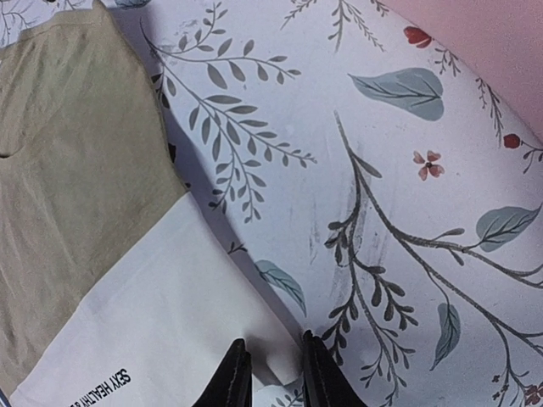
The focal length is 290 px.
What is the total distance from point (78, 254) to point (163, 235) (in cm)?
5.2

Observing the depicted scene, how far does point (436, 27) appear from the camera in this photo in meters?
0.074

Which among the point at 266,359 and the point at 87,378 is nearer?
the point at 266,359

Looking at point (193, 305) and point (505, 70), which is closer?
point (505, 70)

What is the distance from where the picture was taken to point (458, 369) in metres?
0.084

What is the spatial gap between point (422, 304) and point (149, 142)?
11.7cm

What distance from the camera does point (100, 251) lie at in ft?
0.362

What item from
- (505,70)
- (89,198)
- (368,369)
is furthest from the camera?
(89,198)

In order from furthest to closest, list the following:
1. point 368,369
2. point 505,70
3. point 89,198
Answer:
1. point 89,198
2. point 368,369
3. point 505,70

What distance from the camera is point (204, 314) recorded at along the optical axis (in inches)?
4.00

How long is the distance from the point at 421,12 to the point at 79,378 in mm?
234

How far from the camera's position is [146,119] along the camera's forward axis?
0.343ft

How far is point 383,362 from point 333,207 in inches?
2.39

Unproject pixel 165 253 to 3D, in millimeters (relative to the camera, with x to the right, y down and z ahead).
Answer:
(-41, 20, 104)

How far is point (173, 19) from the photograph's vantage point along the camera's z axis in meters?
0.104

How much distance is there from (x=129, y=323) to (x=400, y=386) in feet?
0.376

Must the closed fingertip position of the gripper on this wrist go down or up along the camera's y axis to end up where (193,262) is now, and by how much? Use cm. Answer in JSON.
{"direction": "up", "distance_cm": 3.0}

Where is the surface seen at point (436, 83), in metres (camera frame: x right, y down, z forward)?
(0.058, -0.042, 0.085)

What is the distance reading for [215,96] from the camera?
0.100 m

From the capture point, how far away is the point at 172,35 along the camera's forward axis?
0.104 meters

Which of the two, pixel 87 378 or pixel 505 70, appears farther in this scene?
pixel 87 378

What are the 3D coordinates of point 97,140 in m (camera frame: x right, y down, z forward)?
(-0.078, -0.027, 0.110)

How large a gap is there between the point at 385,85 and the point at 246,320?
0.096 m

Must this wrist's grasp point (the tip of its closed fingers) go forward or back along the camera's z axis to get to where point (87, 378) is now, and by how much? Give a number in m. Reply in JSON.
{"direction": "forward", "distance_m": 0.023}

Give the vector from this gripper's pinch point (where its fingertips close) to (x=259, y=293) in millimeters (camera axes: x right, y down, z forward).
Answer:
(-6, -20, 4)

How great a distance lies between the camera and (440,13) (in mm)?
73

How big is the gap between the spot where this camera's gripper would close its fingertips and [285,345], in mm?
3
